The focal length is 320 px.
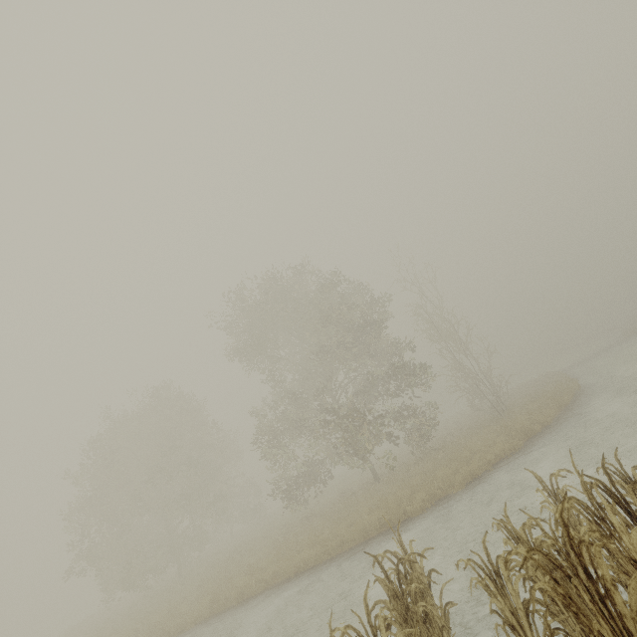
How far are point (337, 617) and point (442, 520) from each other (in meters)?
4.43

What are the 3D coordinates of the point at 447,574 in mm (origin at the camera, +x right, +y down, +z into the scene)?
(2913, 5793, 7199)

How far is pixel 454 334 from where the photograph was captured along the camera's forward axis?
22.9 meters

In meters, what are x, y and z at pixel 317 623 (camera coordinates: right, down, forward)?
(-0.04, 7.76, 8.10)

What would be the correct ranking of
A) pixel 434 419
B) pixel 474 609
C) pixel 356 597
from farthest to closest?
pixel 434 419 > pixel 356 597 > pixel 474 609

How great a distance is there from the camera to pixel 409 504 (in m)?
12.9

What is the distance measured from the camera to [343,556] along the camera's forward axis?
460 inches

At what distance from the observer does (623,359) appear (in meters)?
22.8

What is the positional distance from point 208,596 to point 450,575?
451 inches

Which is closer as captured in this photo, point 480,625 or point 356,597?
point 480,625

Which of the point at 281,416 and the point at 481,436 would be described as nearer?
the point at 481,436

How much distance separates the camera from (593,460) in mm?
9078

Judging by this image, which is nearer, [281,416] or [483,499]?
[483,499]

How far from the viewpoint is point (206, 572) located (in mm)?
21844

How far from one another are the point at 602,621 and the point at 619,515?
162 centimetres

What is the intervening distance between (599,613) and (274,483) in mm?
21256

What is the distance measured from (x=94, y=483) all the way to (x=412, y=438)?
2466cm

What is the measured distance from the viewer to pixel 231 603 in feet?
42.8

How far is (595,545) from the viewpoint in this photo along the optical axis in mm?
2633

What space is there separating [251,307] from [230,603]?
1515 centimetres

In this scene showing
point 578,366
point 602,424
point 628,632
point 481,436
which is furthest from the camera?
point 578,366

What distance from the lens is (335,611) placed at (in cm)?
820
